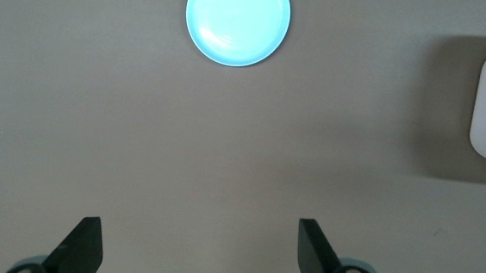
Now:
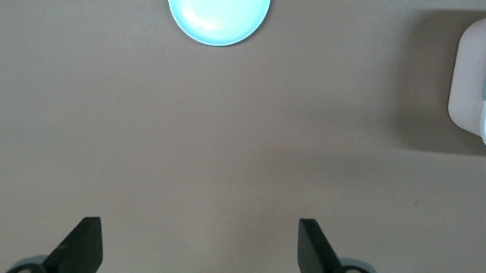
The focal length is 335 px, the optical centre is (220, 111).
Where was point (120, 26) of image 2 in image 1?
[137, 43]
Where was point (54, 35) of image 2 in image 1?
[72, 51]
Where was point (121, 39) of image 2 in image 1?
[137, 56]
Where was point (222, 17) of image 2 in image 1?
[240, 38]
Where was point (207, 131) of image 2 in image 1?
[220, 151]
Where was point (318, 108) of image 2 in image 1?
[334, 132]
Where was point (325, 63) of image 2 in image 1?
[342, 86]
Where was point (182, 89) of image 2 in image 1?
[197, 108]
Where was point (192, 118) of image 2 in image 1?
[206, 137]
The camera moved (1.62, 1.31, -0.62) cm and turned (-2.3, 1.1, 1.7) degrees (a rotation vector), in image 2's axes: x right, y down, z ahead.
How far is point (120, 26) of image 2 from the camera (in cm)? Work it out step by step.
Match in image 1: (137, 43)
Lens distortion: small
Corrected for the turn = (137, 43) rotated by (2.3, -1.1, -1.7) degrees = (127, 31)
Parallax in x = 127 - 120 = 7 px, too small to triangulate
Depth: about 63.7 cm
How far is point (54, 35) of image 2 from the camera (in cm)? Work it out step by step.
Match in image 1: (72, 51)
Lens distortion: small
Corrected for the turn = (72, 51) rotated by (2.3, -1.1, -1.7) degrees = (61, 41)
Parallax in x = 61 - 54 = 7 px, too small to triangulate
Depth: about 65.1 cm
